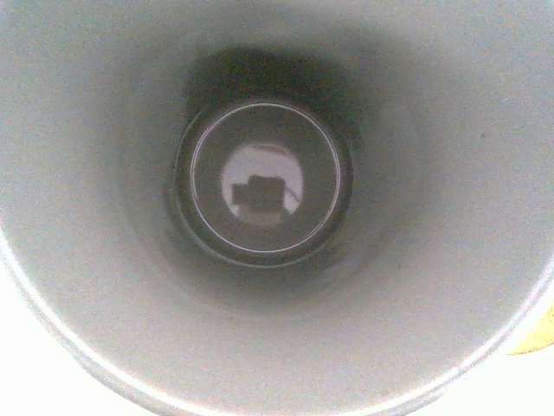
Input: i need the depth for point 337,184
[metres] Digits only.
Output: 0.17
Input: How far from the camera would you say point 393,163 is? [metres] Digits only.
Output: 0.12
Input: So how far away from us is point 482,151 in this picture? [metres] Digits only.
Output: 0.08
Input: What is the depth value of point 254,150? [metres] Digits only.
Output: 0.17
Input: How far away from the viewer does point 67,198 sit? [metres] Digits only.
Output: 0.07
